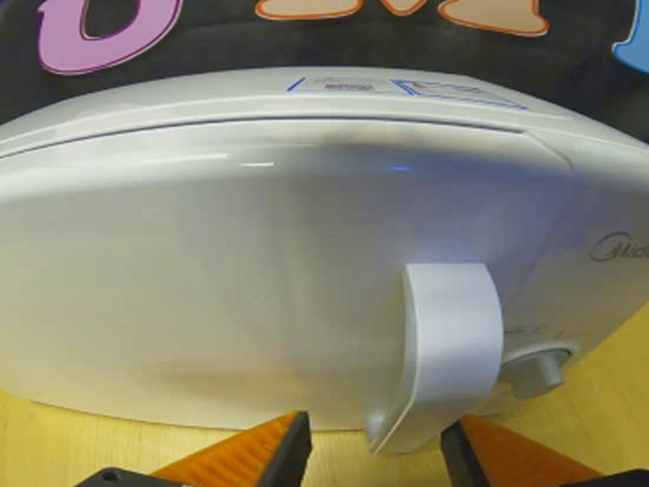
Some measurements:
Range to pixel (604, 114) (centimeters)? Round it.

Roughly 40 cm from the viewpoint.

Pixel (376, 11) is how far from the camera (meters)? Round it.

The camera is 0.39 m from pixel (376, 11).

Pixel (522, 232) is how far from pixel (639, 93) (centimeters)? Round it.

I'd say 53 cm.

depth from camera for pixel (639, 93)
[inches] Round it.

Roughly 14 in.

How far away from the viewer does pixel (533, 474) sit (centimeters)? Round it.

Maybe 7 cm.

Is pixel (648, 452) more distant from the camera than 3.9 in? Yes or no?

Yes.

